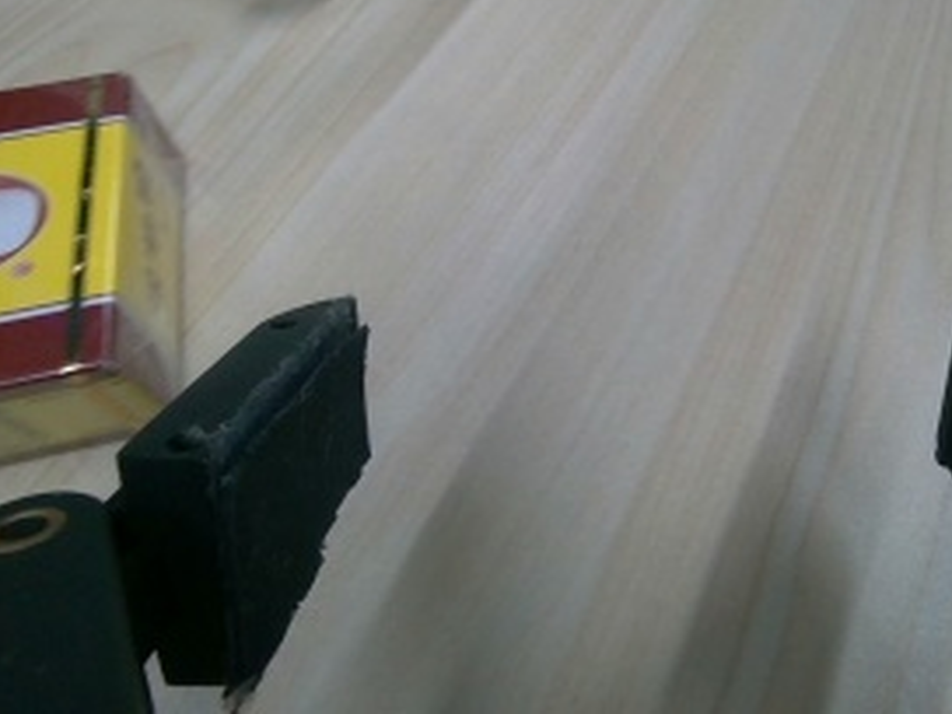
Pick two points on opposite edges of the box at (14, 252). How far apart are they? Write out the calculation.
Physical span ≈ 6.1 cm
Endpoints: (14, 92), (14, 456)
Apparent span = 456 − 92 = 364 px
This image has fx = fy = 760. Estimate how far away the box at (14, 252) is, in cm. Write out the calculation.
Distance from the camera = focal length × physical span / apparent span = 760 × 6.1 / 364 = 12.7 cm
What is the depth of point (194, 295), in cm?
13.8
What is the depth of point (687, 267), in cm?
14.4
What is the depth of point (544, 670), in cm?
11.0
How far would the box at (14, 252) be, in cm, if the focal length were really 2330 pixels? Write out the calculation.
Distance from the camera = focal length × physical span / apparent span = 2330 × 6.1 / 364 = 39.0 cm
